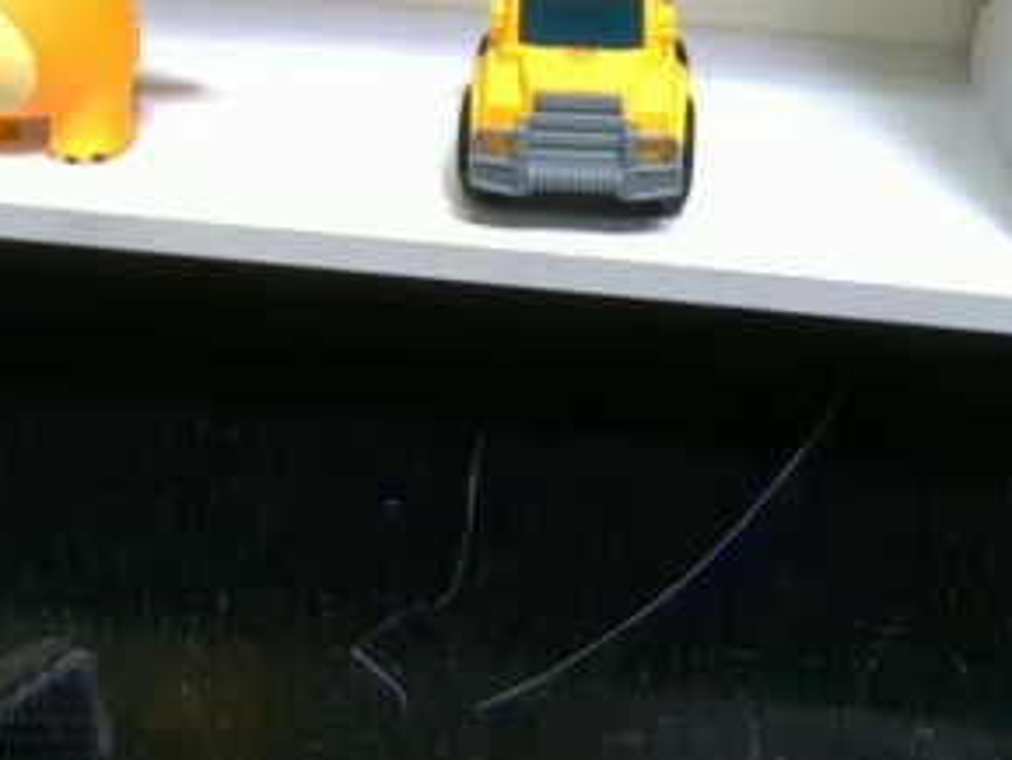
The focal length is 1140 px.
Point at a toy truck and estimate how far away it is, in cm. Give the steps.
Position in the image: (576, 99)
Edges: (481, 43), (684, 55)
Span in the image = √((684 - 481)² + (55 - 43)²) = 203 px
True span ≈ 5.3 cm
Depth = focal length · true span / span in the image = 1140 · 5.3 / 203 = 29.8 cm
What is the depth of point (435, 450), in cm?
37.9
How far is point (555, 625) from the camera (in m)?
0.315
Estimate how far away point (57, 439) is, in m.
0.375
